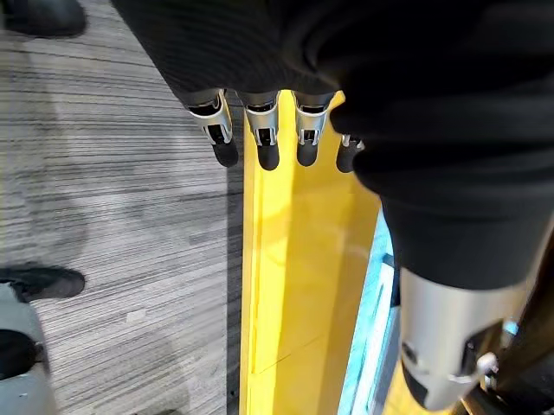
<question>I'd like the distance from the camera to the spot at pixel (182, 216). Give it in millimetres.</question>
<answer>Its depth is about 648mm.</answer>
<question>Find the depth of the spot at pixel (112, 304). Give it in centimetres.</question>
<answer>Approximately 61cm.</answer>
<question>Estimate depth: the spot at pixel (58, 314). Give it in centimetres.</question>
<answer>Close to 55cm.</answer>
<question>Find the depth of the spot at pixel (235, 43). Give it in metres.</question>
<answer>I'd say 0.07m.</answer>
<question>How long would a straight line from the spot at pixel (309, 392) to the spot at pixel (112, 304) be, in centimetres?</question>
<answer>Around 60cm, point to point.</answer>
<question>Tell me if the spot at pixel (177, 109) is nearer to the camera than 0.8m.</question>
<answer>Yes.</answer>
